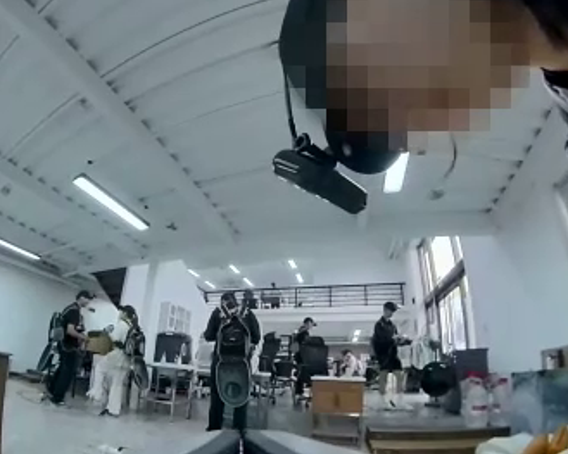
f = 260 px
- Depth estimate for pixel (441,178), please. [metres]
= 2.99
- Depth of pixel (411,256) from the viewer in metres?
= 6.10
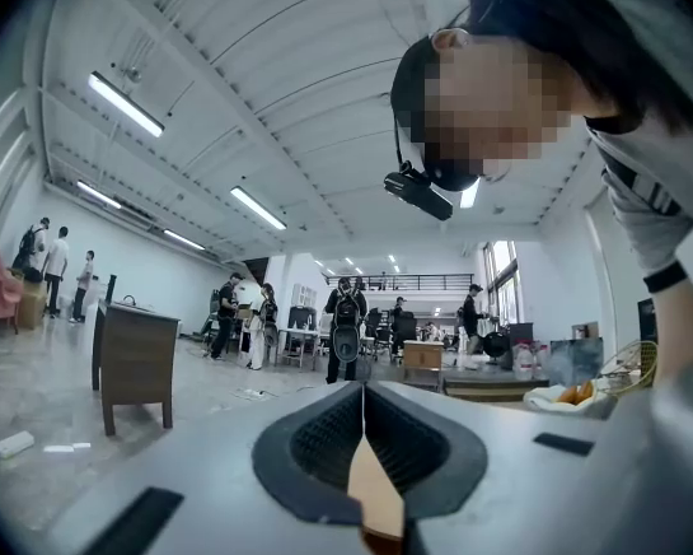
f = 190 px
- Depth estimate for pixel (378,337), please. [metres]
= 3.95
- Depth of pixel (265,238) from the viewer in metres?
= 4.39
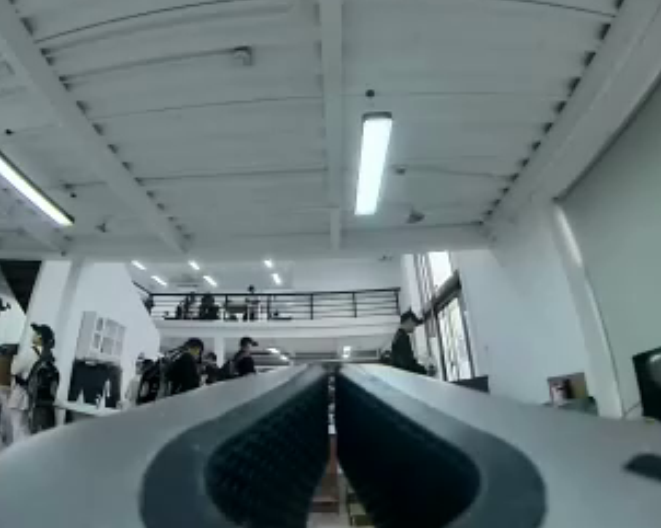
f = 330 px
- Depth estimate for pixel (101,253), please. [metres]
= 3.86
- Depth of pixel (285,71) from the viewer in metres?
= 1.80
